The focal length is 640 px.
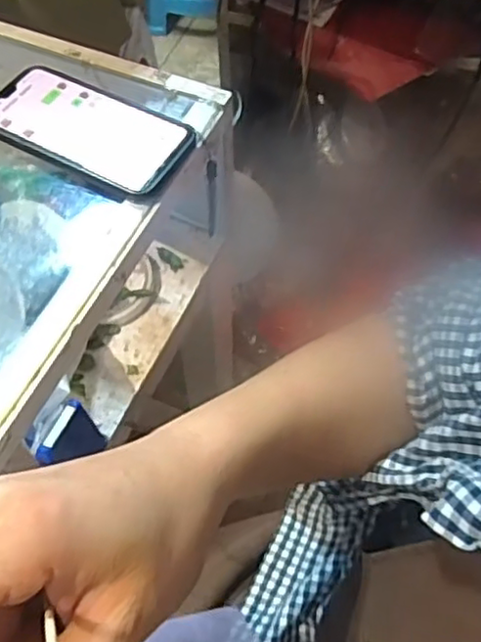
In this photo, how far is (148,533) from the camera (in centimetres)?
20.7

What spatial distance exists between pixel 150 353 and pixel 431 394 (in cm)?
29.1

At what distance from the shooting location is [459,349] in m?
0.327

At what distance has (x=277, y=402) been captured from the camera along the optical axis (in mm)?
290

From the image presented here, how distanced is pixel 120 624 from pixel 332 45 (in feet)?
2.616

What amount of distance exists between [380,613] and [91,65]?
447mm

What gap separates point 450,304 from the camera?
345 millimetres

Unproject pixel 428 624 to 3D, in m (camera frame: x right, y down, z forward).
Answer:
(0.073, 0.116, 0.266)

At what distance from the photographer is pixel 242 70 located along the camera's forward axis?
3.162 ft

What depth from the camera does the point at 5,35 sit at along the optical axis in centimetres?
53.5

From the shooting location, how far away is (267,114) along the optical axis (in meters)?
1.015

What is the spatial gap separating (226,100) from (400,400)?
0.922 feet

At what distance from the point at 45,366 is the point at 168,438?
0.565 feet

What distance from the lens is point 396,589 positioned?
0.955ft

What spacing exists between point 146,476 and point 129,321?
14.75 inches

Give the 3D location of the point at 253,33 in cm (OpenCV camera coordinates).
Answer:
(1.9, -43.0, 91.4)

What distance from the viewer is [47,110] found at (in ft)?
1.561

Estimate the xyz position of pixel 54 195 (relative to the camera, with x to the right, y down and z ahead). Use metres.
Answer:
(-0.156, -0.107, 0.526)
